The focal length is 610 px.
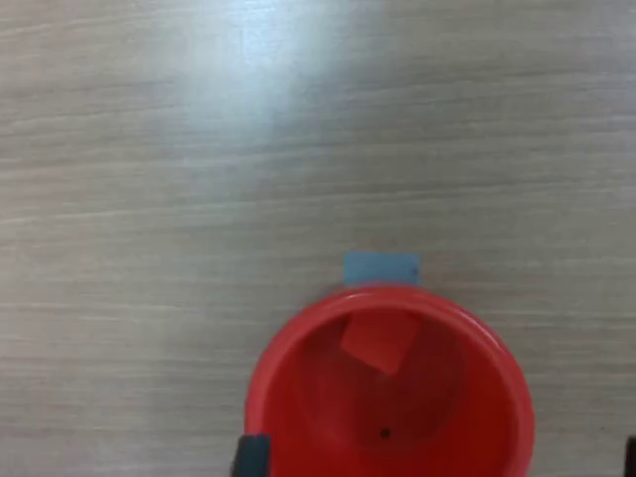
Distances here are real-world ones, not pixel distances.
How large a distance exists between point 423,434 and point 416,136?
13.2cm

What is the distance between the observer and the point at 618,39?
25.4 centimetres

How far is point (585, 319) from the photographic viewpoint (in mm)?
267

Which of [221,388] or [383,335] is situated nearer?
[383,335]

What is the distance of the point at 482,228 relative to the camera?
0.266 metres

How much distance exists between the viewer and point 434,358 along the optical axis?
10.58 inches

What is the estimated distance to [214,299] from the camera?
278mm

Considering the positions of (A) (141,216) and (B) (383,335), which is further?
(A) (141,216)

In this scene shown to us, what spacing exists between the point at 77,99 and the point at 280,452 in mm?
176

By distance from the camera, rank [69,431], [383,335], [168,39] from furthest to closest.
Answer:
[69,431] > [168,39] > [383,335]

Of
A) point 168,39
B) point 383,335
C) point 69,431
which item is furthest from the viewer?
point 69,431

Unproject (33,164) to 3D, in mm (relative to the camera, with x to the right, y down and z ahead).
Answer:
(-128, -34, 278)

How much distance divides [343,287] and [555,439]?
0.116 metres

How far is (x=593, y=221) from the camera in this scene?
0.263 meters

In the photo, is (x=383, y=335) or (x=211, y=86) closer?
(x=383, y=335)

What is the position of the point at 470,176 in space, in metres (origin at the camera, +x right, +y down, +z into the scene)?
(0.067, -0.028, 0.264)

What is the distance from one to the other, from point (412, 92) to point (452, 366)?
12.1 centimetres

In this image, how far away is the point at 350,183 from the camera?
26.8cm

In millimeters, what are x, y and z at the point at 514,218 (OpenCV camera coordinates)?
(86, -10, 265)

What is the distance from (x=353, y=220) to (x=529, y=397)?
10.6 centimetres

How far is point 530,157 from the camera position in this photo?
0.262m

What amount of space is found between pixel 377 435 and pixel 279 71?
0.168 meters

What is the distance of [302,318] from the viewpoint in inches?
8.11
